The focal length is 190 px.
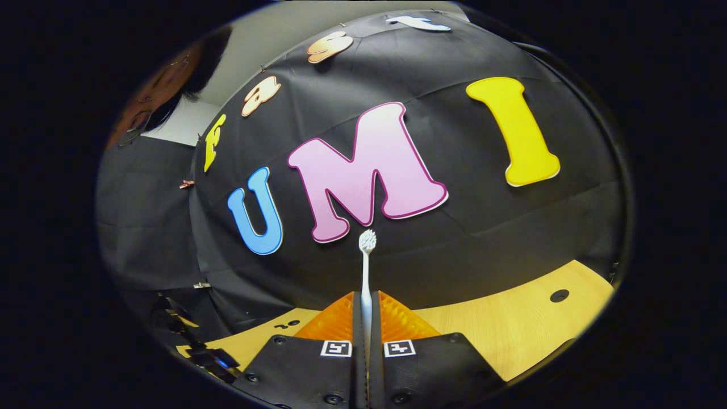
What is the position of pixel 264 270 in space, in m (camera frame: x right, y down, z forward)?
(-0.406, 0.282, 0.628)

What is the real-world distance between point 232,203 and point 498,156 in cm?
89.2

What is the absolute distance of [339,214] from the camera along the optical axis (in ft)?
1.459

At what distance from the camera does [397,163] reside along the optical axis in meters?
0.379

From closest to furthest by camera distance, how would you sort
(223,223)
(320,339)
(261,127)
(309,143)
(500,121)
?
(320,339) < (500,121) < (309,143) < (261,127) < (223,223)

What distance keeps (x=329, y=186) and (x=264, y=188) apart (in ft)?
0.828

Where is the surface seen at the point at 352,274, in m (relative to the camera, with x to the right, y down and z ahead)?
(-0.033, 0.206, 0.485)

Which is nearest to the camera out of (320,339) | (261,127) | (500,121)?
(320,339)

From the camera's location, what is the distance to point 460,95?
0.295 meters

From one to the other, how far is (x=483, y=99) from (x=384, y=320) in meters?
0.478

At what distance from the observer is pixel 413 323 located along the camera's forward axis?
8.5 centimetres

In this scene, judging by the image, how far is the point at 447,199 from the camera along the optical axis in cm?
35.3

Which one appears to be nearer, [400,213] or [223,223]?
[400,213]

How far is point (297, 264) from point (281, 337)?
1.769 ft

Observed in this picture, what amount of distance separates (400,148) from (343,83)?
30.1 cm

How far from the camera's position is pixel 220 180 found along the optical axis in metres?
0.630

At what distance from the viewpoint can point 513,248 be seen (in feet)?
1.012

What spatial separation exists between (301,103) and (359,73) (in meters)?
0.209

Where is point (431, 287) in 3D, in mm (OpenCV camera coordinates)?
(175, 230, 412)

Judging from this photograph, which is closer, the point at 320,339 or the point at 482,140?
the point at 320,339

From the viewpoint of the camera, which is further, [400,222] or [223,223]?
[223,223]

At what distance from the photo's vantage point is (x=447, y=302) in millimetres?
409

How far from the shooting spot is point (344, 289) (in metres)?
0.527
